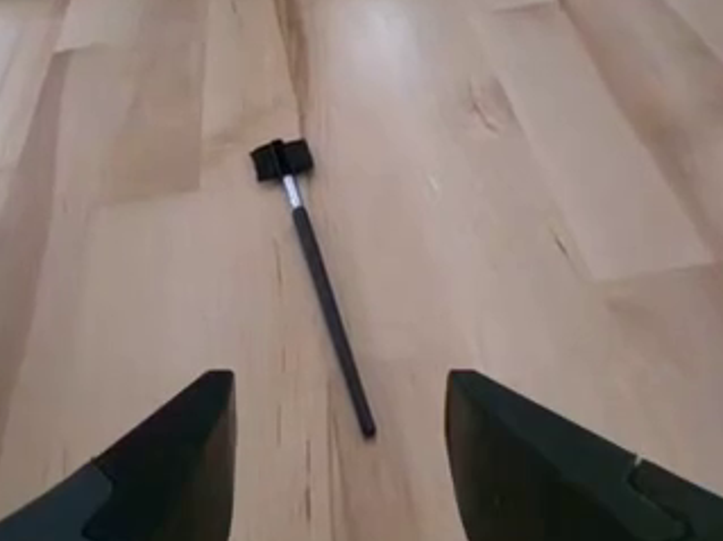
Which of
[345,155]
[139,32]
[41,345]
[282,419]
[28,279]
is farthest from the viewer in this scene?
[139,32]

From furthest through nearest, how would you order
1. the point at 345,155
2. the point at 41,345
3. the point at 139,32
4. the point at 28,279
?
1. the point at 139,32
2. the point at 345,155
3. the point at 28,279
4. the point at 41,345

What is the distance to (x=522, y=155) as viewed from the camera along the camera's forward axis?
30.5cm

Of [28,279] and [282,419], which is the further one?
[28,279]

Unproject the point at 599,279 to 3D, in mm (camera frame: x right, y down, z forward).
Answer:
(79, 3, 257)

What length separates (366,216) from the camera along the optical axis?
29.0cm

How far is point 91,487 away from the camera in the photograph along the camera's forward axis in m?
0.067

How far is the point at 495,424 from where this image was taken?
8.9 centimetres

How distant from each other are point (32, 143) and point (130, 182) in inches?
2.81

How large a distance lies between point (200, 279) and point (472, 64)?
171mm

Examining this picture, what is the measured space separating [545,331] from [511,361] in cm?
1.6

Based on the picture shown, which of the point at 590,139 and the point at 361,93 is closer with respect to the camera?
the point at 590,139

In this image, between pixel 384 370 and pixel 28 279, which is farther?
pixel 28 279

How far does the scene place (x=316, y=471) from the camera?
216 mm

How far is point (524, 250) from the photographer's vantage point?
0.884ft

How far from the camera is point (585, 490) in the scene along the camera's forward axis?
0.071m

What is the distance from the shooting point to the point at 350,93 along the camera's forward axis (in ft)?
1.142

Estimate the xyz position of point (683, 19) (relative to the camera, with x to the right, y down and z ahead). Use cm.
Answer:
(14.9, -11.8, 36.2)

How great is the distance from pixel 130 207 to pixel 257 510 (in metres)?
0.155

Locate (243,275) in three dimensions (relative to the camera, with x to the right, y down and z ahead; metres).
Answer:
(-0.045, 0.002, 0.274)

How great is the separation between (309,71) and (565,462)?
316 millimetres

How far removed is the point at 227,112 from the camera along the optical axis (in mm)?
351

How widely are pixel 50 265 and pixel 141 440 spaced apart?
234 mm
